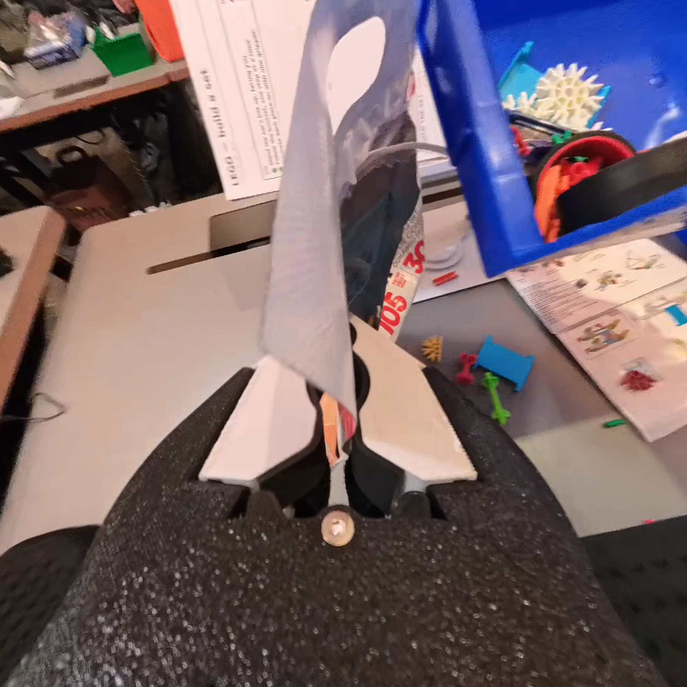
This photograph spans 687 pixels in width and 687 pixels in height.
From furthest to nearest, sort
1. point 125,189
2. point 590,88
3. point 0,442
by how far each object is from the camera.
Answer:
1. point 125,189
2. point 0,442
3. point 590,88

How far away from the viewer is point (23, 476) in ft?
1.249

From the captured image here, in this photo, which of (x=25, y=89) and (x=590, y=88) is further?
(x=25, y=89)

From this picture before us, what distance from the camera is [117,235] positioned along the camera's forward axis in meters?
0.581

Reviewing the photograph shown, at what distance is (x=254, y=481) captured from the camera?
63mm

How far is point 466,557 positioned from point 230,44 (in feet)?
1.276

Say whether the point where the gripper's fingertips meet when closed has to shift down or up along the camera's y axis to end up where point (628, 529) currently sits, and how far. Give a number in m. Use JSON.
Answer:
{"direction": "down", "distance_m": 0.191}

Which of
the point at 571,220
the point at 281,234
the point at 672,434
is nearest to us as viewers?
the point at 281,234

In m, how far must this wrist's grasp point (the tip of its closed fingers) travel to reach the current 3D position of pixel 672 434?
0.399

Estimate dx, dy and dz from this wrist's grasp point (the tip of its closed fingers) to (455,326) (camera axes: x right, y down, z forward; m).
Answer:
(0.154, -0.008, 0.245)

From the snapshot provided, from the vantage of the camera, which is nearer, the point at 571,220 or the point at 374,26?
the point at 571,220

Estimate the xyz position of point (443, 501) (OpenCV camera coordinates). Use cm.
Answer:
(2.0, 3.2, 5.9)

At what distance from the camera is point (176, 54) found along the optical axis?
1218 millimetres

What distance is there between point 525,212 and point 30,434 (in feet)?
2.033

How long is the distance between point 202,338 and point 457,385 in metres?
0.373

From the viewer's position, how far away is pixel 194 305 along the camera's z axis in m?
0.475

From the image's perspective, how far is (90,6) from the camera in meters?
1.343

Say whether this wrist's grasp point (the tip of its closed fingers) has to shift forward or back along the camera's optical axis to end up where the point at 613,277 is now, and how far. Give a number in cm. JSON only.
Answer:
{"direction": "forward", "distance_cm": 23.3}

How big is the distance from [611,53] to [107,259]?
72.2 cm

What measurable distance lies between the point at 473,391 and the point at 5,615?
534 millimetres

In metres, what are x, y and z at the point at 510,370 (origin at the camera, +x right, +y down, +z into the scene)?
(0.205, 0.033, 0.353)

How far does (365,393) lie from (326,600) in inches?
2.23

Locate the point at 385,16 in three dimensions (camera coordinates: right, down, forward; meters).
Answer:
(0.014, -0.108, 0.095)

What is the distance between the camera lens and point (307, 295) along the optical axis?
6.8cm

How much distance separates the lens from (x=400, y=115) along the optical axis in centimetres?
12.4

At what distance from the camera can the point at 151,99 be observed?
1.336 meters

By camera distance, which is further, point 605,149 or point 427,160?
point 427,160
